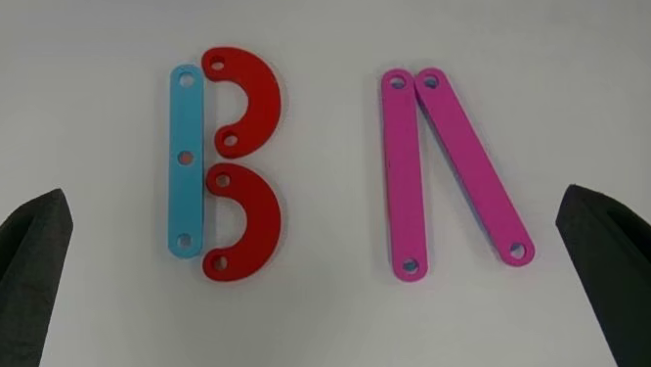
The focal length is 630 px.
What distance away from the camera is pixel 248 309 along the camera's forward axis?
0.356 metres

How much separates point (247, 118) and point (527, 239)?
0.578 feet

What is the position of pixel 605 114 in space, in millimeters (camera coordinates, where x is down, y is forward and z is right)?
(-41, 399, 168)

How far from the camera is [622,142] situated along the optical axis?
39.5cm

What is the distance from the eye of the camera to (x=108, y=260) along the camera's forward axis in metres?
0.360

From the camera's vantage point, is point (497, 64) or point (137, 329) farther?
point (497, 64)

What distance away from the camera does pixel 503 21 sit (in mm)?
415

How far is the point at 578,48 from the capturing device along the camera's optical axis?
412mm

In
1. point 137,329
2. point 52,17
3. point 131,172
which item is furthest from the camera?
point 52,17

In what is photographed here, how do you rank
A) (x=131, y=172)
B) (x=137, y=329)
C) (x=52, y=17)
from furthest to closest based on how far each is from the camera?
1. (x=52, y=17)
2. (x=131, y=172)
3. (x=137, y=329)

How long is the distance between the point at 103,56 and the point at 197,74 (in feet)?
0.222

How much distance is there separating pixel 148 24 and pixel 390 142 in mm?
173

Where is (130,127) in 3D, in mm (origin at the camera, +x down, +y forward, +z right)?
(-34, 385, -121)

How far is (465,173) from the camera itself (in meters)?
0.376

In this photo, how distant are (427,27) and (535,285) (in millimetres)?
171

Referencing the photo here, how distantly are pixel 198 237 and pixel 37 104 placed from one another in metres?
0.139

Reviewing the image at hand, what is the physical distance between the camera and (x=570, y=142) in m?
0.393

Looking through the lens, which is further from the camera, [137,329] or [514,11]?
[514,11]

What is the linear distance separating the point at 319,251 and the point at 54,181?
0.546ft

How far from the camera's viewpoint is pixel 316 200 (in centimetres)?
37.6

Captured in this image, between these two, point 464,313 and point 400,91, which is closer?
point 464,313

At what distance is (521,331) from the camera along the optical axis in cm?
35.9

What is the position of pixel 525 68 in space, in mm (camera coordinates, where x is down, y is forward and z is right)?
(-70, 406, 122)
